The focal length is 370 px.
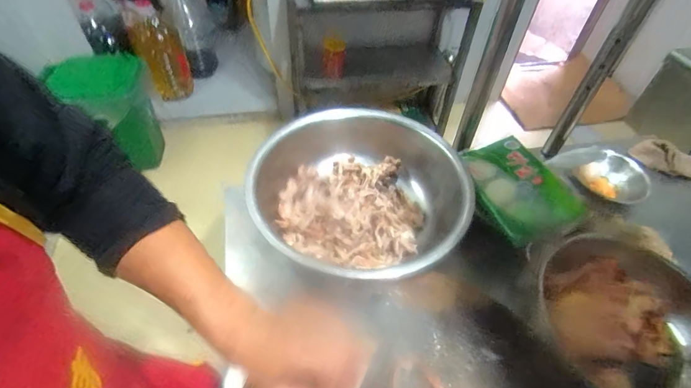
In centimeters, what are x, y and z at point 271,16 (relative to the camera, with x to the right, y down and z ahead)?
(-32.6, -79.6, 165.2)

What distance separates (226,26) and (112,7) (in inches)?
24.44

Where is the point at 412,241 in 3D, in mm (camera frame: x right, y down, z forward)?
(119, 83, 644)

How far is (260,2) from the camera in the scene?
1.717m

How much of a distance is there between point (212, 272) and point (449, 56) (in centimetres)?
178.0

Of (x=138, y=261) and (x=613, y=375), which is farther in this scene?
(x=613, y=375)

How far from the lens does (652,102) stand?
1436mm

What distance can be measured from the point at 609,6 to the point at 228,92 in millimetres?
2268

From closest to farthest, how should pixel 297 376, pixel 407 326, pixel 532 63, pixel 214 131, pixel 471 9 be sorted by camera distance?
pixel 297 376
pixel 407 326
pixel 471 9
pixel 214 131
pixel 532 63

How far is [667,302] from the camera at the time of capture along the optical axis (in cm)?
55.5

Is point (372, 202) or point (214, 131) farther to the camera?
point (214, 131)

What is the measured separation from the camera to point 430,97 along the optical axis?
1.677 meters

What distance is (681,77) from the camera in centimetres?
123.6

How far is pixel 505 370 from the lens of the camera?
45.7 cm

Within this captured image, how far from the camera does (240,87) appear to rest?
2.319m

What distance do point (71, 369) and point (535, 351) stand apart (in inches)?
19.16

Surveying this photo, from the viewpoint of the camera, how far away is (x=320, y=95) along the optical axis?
1.718 m

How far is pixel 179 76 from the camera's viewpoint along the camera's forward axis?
81.77 inches

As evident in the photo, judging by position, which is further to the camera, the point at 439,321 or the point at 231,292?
the point at 439,321

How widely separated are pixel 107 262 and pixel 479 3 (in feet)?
4.903

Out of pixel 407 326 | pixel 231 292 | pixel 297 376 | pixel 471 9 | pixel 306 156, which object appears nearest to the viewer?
pixel 297 376

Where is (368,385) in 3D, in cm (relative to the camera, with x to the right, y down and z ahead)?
(2.8, 22.6, 43.3)

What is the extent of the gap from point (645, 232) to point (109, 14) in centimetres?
257.5
